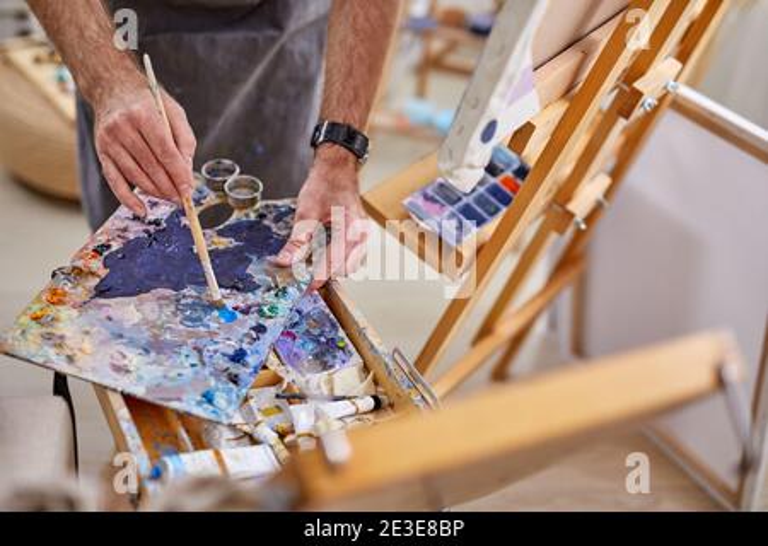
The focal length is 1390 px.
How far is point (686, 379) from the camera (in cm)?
110.6
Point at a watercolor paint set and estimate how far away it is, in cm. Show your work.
Position in the image: (471, 203)
Opposite edges: (418, 222), (529, 169)
Size in the image = sqrt((529 - 418)**2 + (222 - 169)**2) = 123 px
Physical size ~ 15.6 cm
Depth = focal length * physical size / size in the image = 1390 * 15.6 / 123 = 176.3 cm
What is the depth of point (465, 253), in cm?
169.2
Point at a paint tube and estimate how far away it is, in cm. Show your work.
Position in the image: (217, 464)
Opposite edges: (152, 470), (277, 459)
Size in the image = sqrt((277 - 152)**2 + (470 - 459)**2) = 125 px
Physical size ~ 12.2 cm
Depth = focal length * physical size / size in the image = 1390 * 12.2 / 125 = 135.7 cm
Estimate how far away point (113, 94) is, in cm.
158.2
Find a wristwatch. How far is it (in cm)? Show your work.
Position in the image: (342, 139)
Opposite edges: (314, 127), (367, 149)
Size in the image = sqrt((367 - 314)**2 + (149 - 127)**2) = 57 px
Physical size ~ 6.9 cm
Depth = focal length * physical size / size in the image = 1390 * 6.9 / 57 = 168.3 cm
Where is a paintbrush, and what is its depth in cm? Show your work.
Position in the image: (186, 198)
Opposite edges: (145, 53), (219, 306)
Size in the image = sqrt((219 - 145)**2 + (306 - 53)**2) = 264 px
Physical size ~ 28.6 cm
Depth = focal length * physical size / size in the image = 1390 * 28.6 / 264 = 150.6 cm
